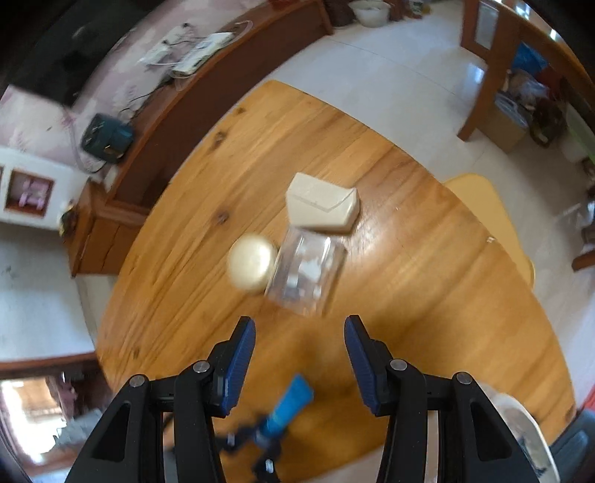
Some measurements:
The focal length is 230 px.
From pixel [367, 350], how far is pixel [156, 399] (m)? A rough figure will do. Digits only. 0.09
Length of the straight line joining pixel [206, 425] and pixel [158, 97] (m)? A rough figure will do. Digits only. 1.50
Give the depth of pixel [132, 150] relative to the camera. [m] A rough figure will do. Digits only. 0.85
Quick one: depth of pixel [158, 97] (m)? A rough figure will do. Digits only. 0.86
Range to pixel [367, 350] (m)? A rough figure will do. Digits only. 0.09
Find the depth of pixel [156, 399]. [m] A rough figure will do. Digits only. 0.06
